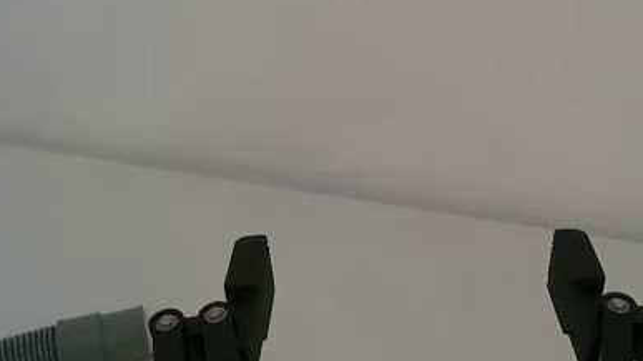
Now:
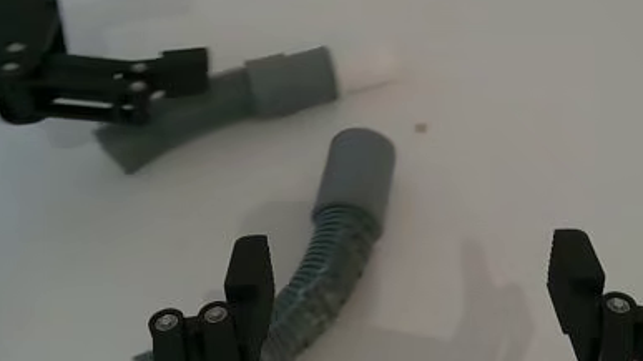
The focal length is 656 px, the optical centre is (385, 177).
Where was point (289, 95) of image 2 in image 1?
[91, 353]
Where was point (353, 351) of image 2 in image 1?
out of view
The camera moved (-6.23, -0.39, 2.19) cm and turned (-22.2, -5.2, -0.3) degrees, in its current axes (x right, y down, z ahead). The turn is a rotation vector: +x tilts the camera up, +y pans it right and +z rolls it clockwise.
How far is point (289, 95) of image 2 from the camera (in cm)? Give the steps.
Match in image 1: (91, 353)
Lens distortion: small
Without the rotation = (91, 353) rotated by (22.2, 5.2, 0.3) degrees = (167, 91)
Parallax in x = 167 − 289 = -122 px
Pixels from centre = 167 − 385 = -218 px
Depth = (focal length × move right − pixels from centre × move ahead) / parallax = (656 × (-6.23) − (-218) × 2.19) / (-122) = (-4086.88 − (-477.42)) / (-122) = -3609.46 / (-122) = 29.6 cm
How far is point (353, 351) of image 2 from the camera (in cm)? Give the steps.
Match in image 1: out of view, so can't triangulate
Depth by eye ≈ 23.1 cm
